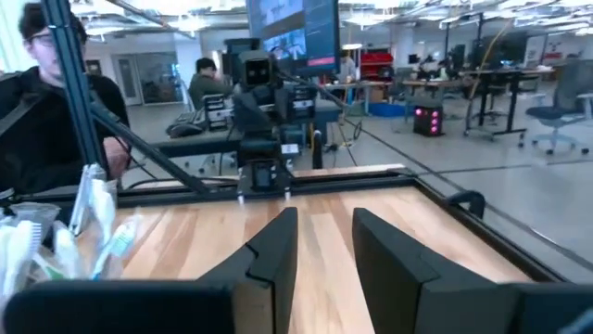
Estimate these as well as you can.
the toothbrush near (25, 237) along-axis offset from the jaw tips: 10.0 cm
the toothbrush near (25, 237) left/right of gripper: left
Up or down in image to aim the jaws at the toothbrush near (25, 237): down
